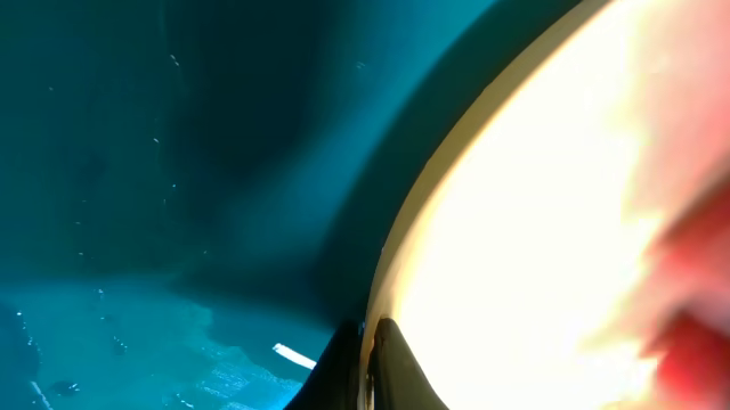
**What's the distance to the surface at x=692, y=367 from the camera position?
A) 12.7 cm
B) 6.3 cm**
A

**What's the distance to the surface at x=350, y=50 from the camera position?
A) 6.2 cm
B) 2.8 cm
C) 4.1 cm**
A

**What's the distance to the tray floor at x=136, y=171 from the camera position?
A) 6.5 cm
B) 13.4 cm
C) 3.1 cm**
A

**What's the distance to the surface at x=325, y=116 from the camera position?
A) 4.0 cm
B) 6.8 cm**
B

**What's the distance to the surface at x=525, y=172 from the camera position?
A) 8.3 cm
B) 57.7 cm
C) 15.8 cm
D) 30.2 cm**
A

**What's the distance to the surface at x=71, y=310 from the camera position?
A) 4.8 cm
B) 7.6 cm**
B

